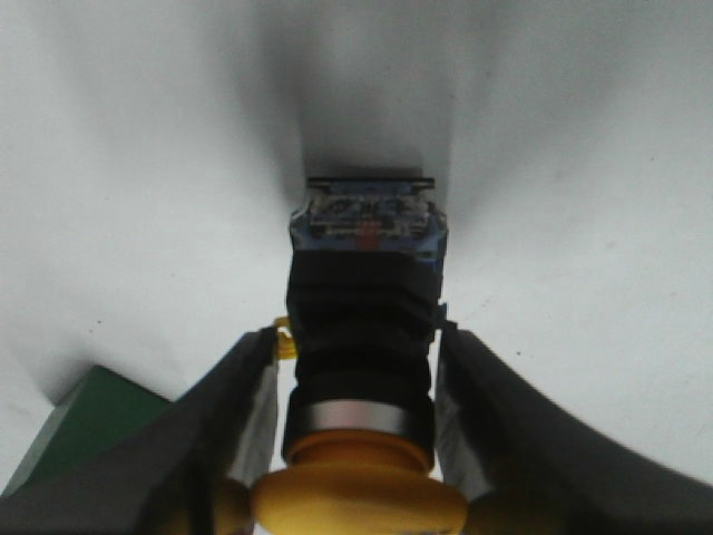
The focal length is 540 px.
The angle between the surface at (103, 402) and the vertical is 6°.
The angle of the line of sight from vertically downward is 44°.
